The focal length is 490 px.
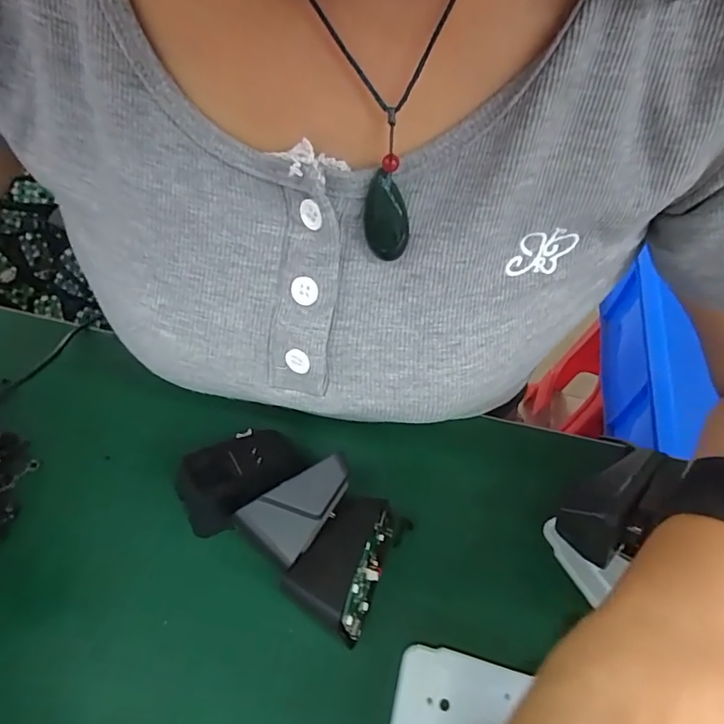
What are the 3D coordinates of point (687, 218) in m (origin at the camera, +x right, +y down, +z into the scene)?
(0.132, -0.058, 0.200)

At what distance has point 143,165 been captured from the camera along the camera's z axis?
181 millimetres

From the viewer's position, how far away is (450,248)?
0.606 feet

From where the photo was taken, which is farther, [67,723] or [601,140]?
[67,723]

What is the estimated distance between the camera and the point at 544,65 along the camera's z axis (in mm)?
152

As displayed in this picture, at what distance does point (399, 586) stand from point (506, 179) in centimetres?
23.1

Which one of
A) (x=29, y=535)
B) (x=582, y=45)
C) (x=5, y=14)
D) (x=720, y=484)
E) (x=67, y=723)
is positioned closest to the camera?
(x=582, y=45)

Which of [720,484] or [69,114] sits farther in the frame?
[720,484]

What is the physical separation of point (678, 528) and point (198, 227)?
0.229 metres

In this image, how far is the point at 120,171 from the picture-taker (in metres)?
0.184

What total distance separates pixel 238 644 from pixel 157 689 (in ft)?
0.154

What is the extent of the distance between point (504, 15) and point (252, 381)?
16.5 cm

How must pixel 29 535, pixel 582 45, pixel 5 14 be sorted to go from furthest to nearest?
pixel 29 535 > pixel 5 14 > pixel 582 45

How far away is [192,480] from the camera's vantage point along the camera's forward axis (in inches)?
10.37

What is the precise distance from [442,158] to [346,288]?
61mm

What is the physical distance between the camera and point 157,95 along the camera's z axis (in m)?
0.170

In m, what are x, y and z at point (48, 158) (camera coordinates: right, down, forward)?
(-0.121, -0.079, 0.193)

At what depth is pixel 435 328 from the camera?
203 millimetres

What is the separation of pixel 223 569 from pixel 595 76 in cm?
30.6

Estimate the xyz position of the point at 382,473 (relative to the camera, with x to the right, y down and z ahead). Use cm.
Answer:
(1.3, 7.5, 32.7)

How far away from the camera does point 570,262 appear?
0.199m

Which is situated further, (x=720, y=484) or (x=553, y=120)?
(x=720, y=484)

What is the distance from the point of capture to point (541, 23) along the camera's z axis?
0.153m
